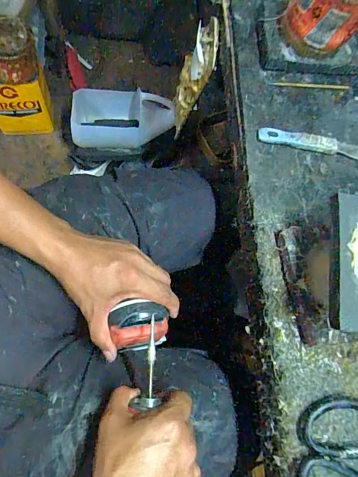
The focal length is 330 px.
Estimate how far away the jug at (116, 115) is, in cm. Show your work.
Edges: (70, 119), (175, 119)
Physical span ≈ 27.4 cm
Span in pixels = 175 − 70 = 105 px
Depth = focal length × physical span / span in pixels = 330 × 27.4 / 105 = 86.1 cm
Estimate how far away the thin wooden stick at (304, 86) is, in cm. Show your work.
Edges: (269, 83), (349, 88)
Physical span ≈ 9.7 cm
Span in pixels = √((349 − 269)² + (88 − 83)²) = 80 px
Depth = focal length × physical span / span in pixels = 330 × 9.7 / 80 = 40.0 cm
